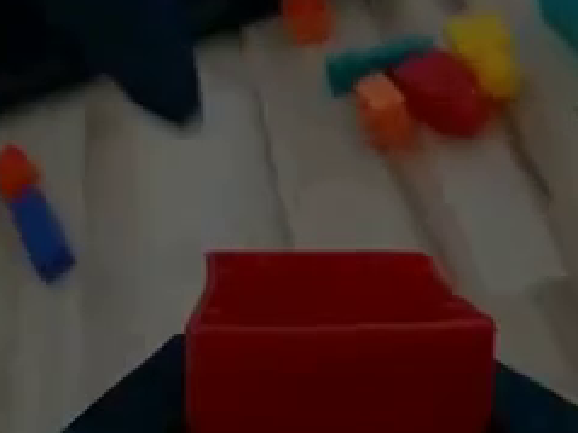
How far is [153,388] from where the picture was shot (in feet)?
0.281

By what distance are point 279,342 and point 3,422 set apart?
41.6 cm

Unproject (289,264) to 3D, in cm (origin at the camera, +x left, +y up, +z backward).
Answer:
(0.0, -0.6, -10.4)

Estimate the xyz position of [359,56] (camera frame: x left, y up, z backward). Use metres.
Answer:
(-0.046, 0.106, -0.524)

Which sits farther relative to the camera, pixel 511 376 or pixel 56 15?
pixel 56 15

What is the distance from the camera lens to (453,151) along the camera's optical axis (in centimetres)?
48.0

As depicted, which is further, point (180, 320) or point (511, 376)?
point (180, 320)

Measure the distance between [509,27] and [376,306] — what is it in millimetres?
482

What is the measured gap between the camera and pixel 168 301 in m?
0.467

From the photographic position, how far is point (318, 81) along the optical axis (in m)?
0.556

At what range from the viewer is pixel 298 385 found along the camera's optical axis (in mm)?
78

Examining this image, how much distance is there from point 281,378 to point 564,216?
382 millimetres

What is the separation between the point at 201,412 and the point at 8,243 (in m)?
0.499

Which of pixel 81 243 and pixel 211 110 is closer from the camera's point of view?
pixel 81 243

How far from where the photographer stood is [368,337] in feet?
0.255

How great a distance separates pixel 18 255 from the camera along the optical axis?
0.530m

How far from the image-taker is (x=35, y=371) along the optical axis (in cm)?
46.1
